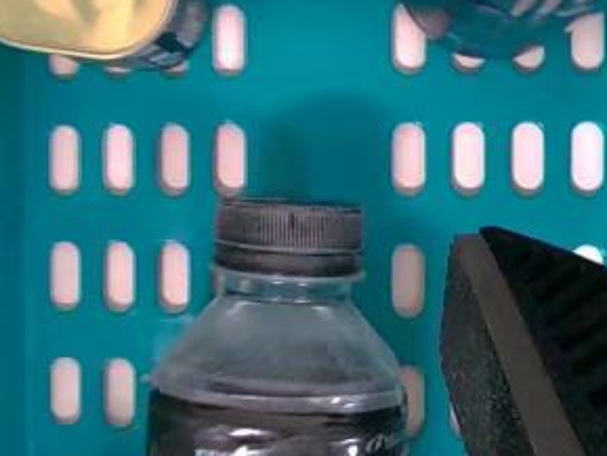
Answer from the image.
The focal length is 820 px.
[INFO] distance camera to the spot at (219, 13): 10.0 inches
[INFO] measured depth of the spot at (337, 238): 8.1 inches
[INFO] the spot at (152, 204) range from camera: 10.2 inches
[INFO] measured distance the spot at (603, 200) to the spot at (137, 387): 6.2 inches
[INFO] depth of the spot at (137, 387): 10.4 inches
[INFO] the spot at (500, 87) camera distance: 9.9 inches
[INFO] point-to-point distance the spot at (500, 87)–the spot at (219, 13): 3.6 inches
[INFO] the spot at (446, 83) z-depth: 10.0 inches
